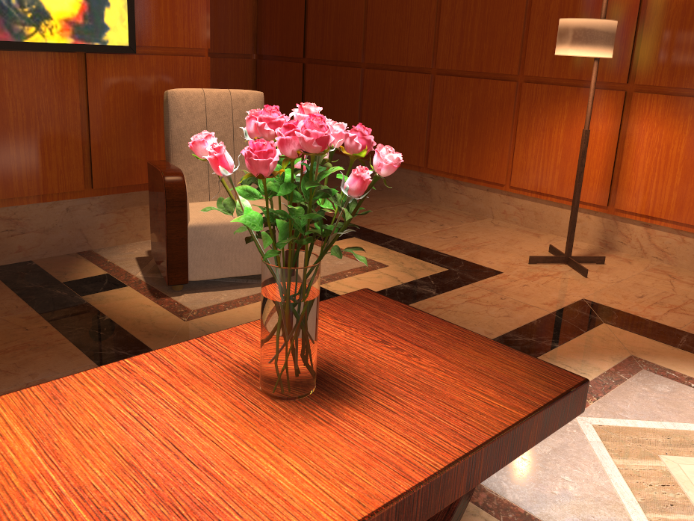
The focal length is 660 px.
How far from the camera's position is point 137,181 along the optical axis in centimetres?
393

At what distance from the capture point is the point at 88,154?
12.2 feet

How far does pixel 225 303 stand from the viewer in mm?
3233

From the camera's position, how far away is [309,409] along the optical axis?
134 centimetres

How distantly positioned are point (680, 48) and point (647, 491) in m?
2.89

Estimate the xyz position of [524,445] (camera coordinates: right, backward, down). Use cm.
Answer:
(36, -137, 38)

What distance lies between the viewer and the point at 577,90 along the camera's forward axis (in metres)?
4.36

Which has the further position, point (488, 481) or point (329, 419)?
point (488, 481)

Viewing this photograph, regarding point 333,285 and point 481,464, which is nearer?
point 481,464

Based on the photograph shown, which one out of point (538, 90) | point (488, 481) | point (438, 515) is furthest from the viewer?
point (538, 90)

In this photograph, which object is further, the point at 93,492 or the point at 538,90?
the point at 538,90

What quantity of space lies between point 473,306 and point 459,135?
7.08ft

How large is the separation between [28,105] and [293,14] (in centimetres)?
348

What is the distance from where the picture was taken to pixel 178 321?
3.00 metres

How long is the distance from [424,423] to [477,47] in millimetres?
4118

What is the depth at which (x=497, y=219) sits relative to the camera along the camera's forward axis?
5.09 metres

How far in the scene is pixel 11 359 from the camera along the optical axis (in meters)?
2.58

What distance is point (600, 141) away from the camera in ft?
14.2

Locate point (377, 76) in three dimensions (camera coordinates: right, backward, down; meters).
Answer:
(0.26, -5.65, -1.59)

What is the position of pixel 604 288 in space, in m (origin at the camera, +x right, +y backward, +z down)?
(1.44, -3.71, 0.16)

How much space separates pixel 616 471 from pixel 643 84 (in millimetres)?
2821

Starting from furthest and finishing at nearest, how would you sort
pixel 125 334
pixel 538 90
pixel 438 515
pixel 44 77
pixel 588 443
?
pixel 538 90, pixel 44 77, pixel 125 334, pixel 588 443, pixel 438 515

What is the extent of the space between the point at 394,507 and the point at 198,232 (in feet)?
7.84
